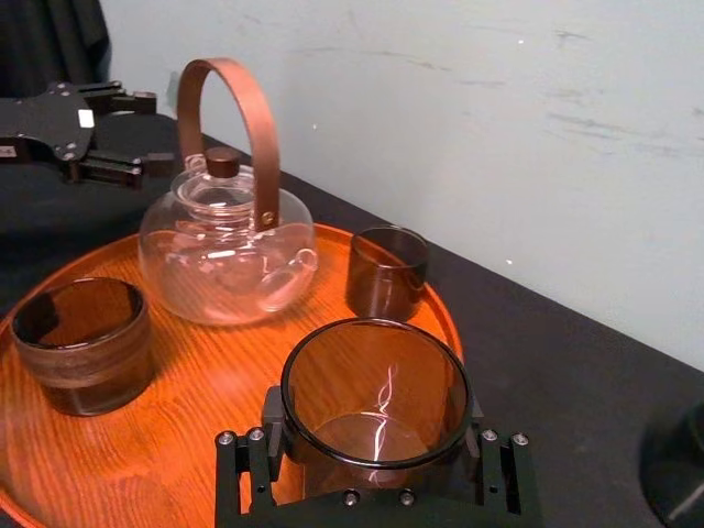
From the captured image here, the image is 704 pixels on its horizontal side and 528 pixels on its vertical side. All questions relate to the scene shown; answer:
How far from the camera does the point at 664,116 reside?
322mm

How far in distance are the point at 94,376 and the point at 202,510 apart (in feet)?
0.317

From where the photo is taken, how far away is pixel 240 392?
0.292 m

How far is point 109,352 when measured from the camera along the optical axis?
243mm

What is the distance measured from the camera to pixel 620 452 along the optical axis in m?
0.282

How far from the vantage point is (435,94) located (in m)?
0.439

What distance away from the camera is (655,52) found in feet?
1.025

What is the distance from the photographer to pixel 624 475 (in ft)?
0.879

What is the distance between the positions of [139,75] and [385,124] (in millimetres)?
609

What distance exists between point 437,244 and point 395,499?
40.5 centimetres

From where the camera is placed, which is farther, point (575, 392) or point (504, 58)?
point (504, 58)

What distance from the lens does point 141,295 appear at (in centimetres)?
27.6

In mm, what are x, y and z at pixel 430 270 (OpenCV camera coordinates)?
(79, -1, 449)

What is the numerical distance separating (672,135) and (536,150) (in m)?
0.102

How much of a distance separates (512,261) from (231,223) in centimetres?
29.0

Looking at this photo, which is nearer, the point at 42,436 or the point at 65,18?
the point at 42,436

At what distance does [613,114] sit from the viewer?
0.344 metres

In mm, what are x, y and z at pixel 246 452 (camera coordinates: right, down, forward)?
(-37, 63, 150)

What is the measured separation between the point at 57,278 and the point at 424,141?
0.370 metres

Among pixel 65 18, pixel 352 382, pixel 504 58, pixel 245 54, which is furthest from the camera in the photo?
pixel 65 18

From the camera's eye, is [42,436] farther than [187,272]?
No

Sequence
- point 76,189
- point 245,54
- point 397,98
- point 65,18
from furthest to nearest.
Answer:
point 65,18 → point 245,54 → point 76,189 → point 397,98

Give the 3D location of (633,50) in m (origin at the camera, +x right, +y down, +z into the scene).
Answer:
(0.208, -0.165, 0.320)
